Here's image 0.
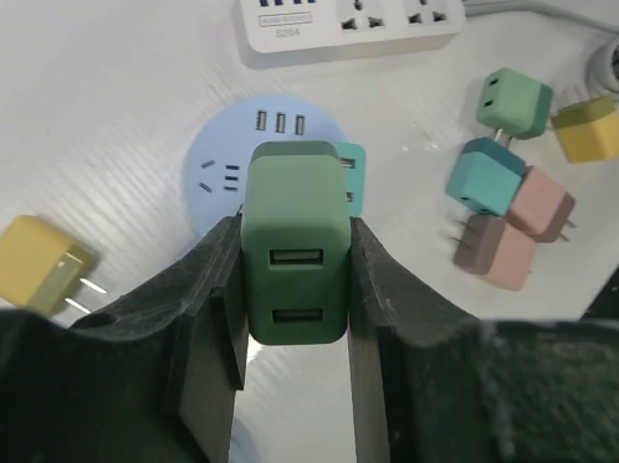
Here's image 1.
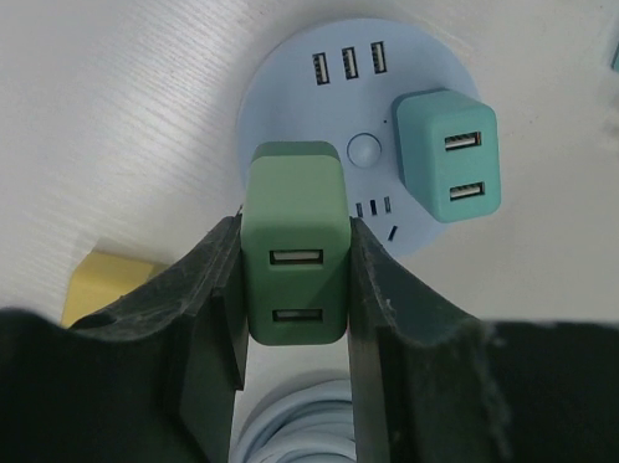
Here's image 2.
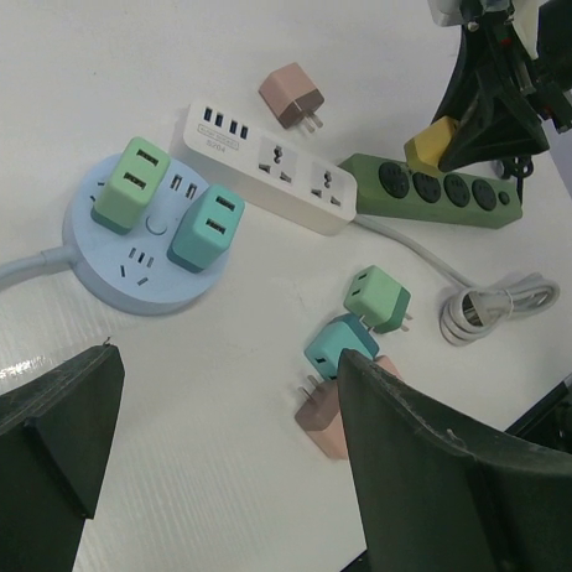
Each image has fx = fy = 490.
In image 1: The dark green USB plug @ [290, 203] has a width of 1.0 inches.
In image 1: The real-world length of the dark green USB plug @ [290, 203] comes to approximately 2.2 inches.
